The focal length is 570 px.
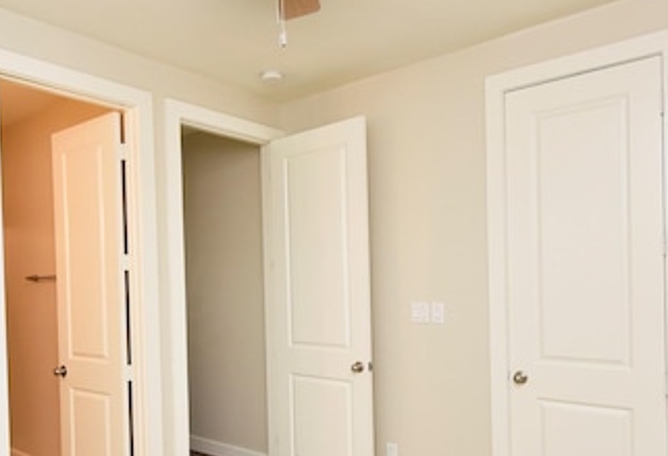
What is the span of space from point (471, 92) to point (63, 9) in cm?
195

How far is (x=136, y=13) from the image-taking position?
2.58 metres

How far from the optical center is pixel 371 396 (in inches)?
122

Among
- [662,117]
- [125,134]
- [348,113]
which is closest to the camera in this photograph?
[662,117]

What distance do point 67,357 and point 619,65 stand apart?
10.6ft

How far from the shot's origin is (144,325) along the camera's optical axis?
2.88 m

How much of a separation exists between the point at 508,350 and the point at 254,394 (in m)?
2.03

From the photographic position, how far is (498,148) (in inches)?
114

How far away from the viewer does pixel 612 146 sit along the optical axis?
8.46 ft

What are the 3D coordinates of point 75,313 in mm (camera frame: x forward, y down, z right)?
(3173, 500, -1479)

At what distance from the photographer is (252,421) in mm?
4064

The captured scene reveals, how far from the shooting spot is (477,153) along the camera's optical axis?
3.00 m

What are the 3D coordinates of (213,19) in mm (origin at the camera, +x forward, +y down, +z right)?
(2662, -912, -545)

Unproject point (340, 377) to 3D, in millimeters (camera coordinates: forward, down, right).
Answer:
(3241, 889, 34)

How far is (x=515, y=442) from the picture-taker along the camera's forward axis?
2.72m

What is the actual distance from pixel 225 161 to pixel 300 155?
39.2 inches

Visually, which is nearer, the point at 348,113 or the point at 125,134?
the point at 125,134

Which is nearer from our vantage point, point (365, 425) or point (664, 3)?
point (664, 3)

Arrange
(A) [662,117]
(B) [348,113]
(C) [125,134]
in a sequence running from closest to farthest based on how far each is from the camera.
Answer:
(A) [662,117] < (C) [125,134] < (B) [348,113]

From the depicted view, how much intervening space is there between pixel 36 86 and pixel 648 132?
8.78 feet

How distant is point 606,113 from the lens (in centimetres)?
261

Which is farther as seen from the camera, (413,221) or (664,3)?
(413,221)

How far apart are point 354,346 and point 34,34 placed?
218 centimetres
